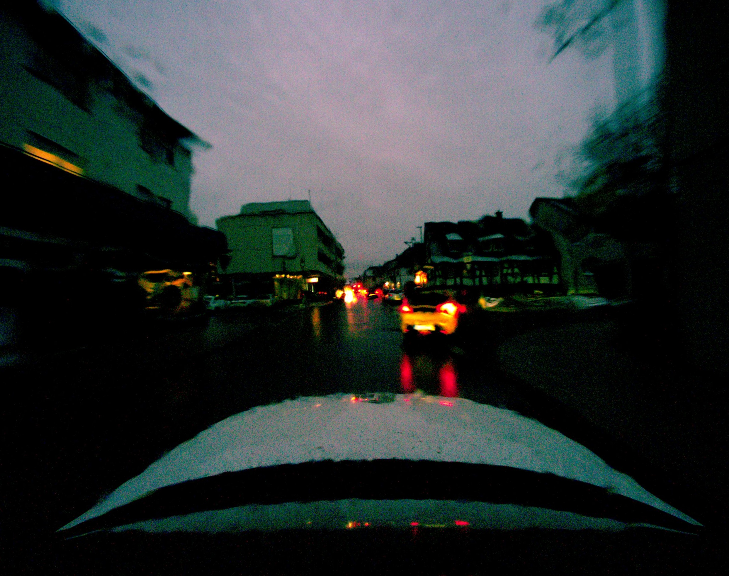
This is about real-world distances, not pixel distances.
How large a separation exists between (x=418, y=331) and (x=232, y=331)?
772 cm

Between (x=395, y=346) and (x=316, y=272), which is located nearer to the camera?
(x=395, y=346)

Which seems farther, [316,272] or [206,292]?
[316,272]

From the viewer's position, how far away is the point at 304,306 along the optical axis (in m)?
27.0

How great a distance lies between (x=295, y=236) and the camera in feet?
120

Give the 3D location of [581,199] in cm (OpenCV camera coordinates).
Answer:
(401, -162, 518)

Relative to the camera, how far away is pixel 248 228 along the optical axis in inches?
1448

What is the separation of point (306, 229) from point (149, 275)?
26762 millimetres

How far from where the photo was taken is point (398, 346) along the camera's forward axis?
7610mm

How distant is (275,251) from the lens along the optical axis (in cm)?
3653

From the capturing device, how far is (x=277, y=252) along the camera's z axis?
36.5 metres

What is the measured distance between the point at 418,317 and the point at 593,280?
25.7 meters

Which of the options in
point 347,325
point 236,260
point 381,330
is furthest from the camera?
point 236,260

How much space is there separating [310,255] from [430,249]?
15.3m

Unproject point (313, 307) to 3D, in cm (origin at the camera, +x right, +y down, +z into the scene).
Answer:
(-490, 181, 2721)

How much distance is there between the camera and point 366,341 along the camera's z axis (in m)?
7.94

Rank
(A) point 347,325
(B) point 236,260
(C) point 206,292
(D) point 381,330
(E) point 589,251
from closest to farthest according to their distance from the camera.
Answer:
(D) point 381,330 → (A) point 347,325 → (C) point 206,292 → (E) point 589,251 → (B) point 236,260

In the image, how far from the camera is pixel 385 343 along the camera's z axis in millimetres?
7760

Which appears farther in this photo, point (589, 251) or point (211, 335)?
point (589, 251)

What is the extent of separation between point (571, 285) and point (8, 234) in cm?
3311

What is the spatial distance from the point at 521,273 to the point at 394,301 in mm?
12831

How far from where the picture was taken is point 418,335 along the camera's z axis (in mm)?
7618

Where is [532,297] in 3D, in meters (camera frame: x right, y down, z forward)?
(15.02, 0.86, 25.21)
